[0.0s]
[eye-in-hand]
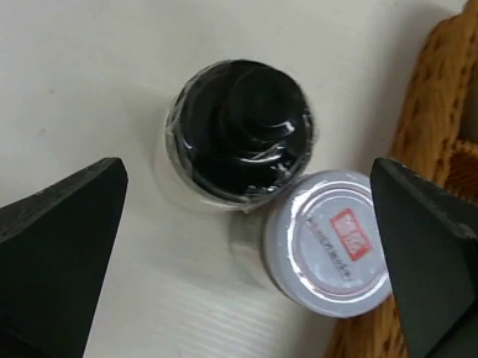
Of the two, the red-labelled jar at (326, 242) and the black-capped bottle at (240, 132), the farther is the red-labelled jar.
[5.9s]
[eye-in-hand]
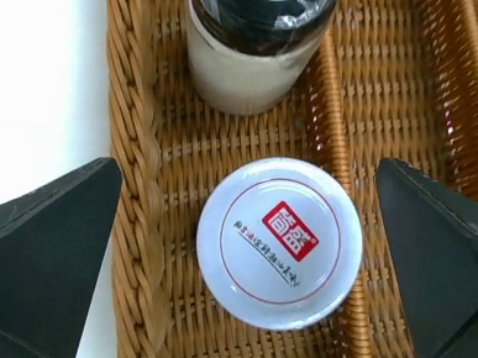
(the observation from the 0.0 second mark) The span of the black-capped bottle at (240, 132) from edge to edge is 57 millimeters.
